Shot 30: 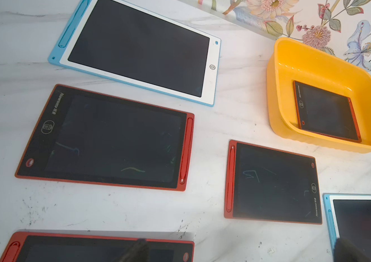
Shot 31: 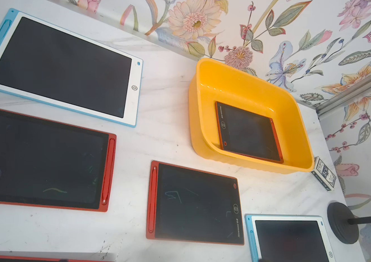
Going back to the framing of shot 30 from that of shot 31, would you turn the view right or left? left
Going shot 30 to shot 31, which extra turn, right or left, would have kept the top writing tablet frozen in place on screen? left
